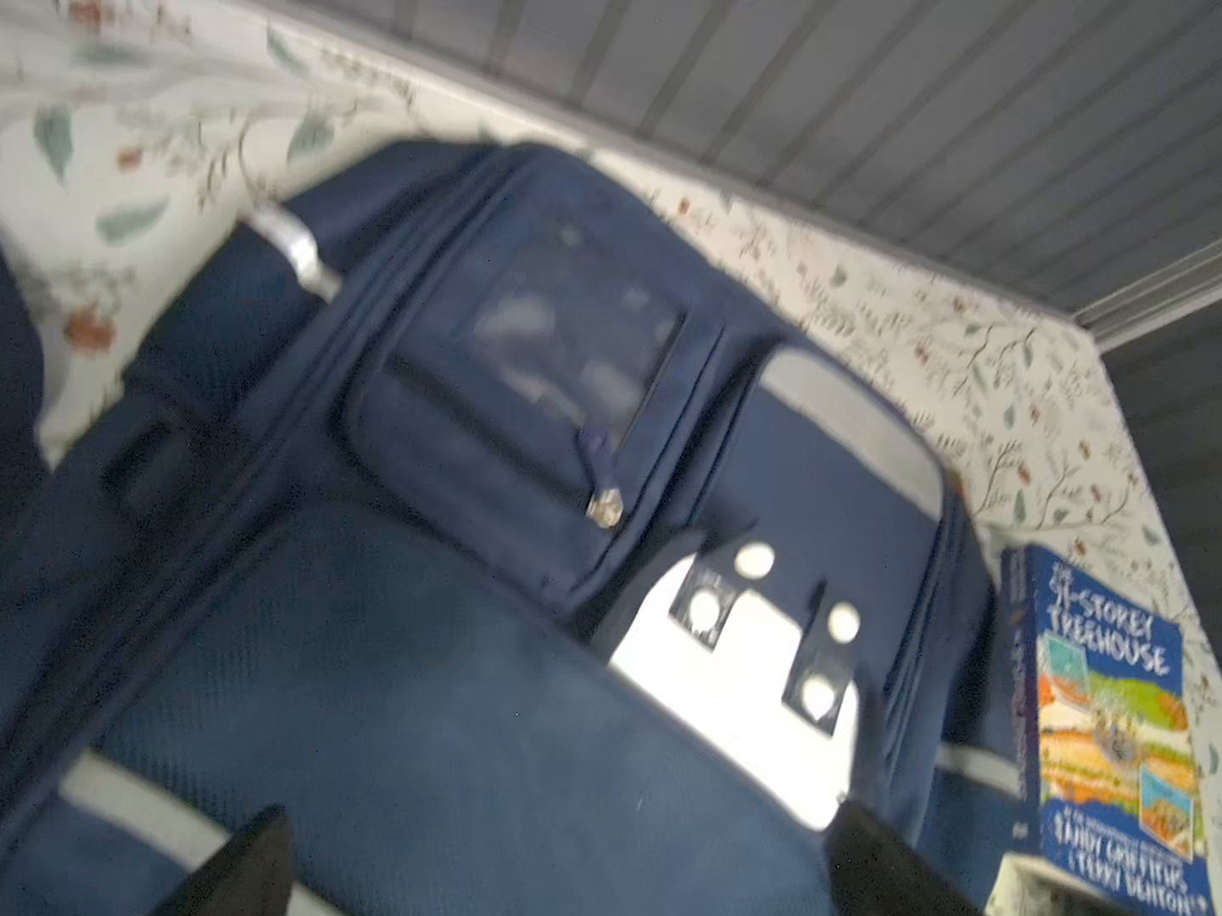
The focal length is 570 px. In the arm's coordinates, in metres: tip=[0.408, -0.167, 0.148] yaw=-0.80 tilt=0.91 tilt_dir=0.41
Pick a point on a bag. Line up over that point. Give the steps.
Bag: pixel (469, 457)
Going straight down, the gripper lands at: (423, 794)
Error right in the picture ≈ 0.007 m
Error up in the picture ≈ 0.105 m
Picture right, in the arm's axes = (cos(yaw), sin(yaw)) = (cos(-0.80), sin(-0.80)) = (0.697, -0.717)
Picture up, in the arm's axes = (-sin(yaw), cos(yaw)) = (0.717, 0.697)
Move = error right · picture right + error up · picture up = 0.007 · (0.697, -0.717) + 0.105 · (0.717, 0.697) = (0.080, 0.068) m
Goal = tip + move = (0.408, -0.167) + (0.080, 0.068) = (0.488, -0.099) m
Distance to move = √(0.080² + 0.068²) = 0.105 m
Already lined up (within 0.02 m)? 0.105 ≥ 0.02, so no
